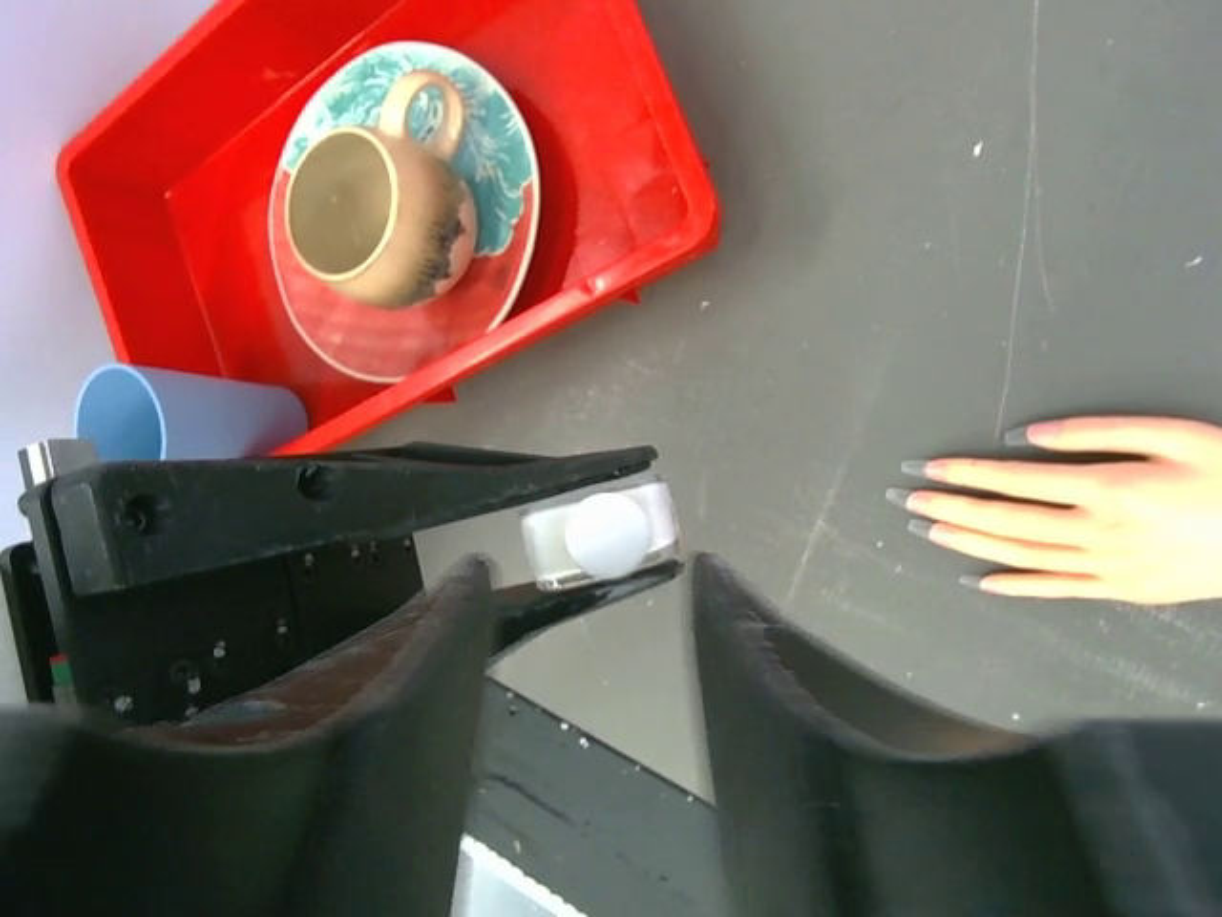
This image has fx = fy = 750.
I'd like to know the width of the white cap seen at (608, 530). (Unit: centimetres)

My estimate is 1.9 centimetres.

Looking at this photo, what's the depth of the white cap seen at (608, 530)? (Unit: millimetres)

Its depth is about 168 millimetres.

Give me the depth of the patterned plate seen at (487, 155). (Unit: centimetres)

It's 47.0 centimetres away.

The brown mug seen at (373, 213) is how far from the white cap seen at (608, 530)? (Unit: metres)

Roughly 0.357 metres.

